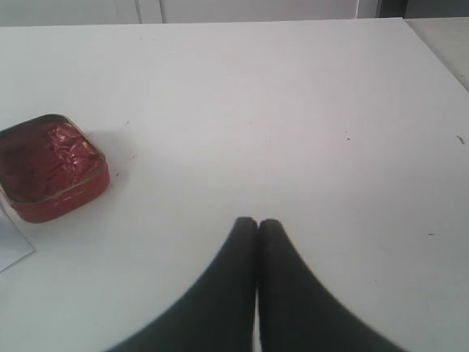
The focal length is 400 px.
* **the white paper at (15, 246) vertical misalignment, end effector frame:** 0.12 meters down
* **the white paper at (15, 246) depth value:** 0.32 meters
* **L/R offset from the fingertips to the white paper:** 0.19 meters left
